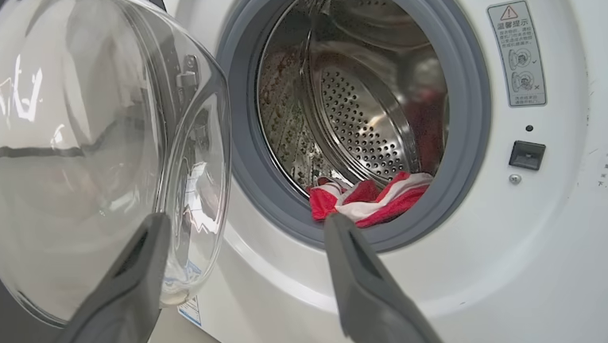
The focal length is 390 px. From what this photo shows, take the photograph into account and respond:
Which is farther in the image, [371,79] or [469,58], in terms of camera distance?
[371,79]

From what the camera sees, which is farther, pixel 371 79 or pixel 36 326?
pixel 371 79

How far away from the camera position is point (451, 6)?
35.8cm

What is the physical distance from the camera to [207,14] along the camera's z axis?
506 millimetres

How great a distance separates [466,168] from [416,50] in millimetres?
420

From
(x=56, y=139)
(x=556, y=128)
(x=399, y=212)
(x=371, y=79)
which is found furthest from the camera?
(x=371, y=79)

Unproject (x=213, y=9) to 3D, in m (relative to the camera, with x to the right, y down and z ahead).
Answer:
(-0.117, -0.207, 0.498)

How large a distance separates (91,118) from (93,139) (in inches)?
0.58

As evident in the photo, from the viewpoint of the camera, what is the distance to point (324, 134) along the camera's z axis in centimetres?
90.1

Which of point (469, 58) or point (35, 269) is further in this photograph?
point (469, 58)

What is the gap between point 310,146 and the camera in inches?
34.17

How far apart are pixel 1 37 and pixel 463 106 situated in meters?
0.357

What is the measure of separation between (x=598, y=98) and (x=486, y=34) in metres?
0.094

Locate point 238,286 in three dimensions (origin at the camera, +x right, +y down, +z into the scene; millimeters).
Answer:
(-107, 188, 619)

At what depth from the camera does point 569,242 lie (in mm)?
344

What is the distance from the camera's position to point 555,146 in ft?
1.137

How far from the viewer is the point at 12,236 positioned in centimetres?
20.9

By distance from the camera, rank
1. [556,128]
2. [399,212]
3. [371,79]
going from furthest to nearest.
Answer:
[371,79]
[399,212]
[556,128]

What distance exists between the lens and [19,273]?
0.712ft

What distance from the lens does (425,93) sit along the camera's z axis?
2.504 feet

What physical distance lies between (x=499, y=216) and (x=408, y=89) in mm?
435

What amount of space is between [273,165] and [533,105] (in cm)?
35.8

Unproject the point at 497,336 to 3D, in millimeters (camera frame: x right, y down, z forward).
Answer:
(185, 159, 400)
